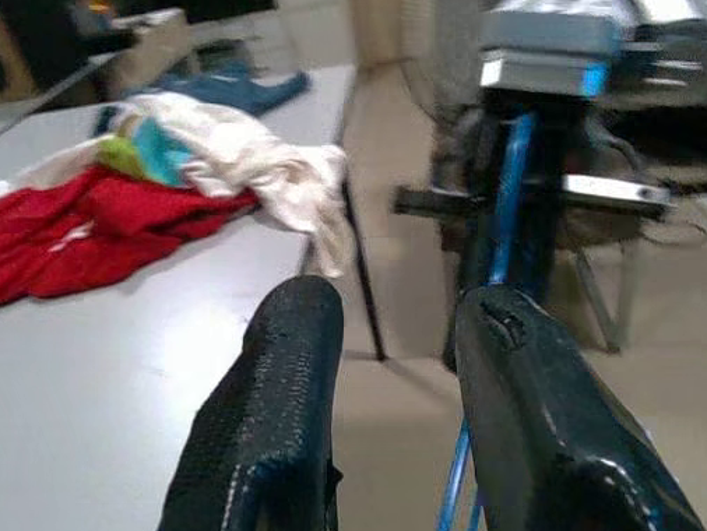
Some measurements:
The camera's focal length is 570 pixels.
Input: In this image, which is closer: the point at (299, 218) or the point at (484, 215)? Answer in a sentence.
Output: The closer one is the point at (484, 215).
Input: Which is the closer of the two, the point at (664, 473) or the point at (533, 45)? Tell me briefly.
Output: The point at (664, 473), I think.
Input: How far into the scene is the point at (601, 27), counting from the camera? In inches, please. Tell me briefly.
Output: Looks like 7.8 in.
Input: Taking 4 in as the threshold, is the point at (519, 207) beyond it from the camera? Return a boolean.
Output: true
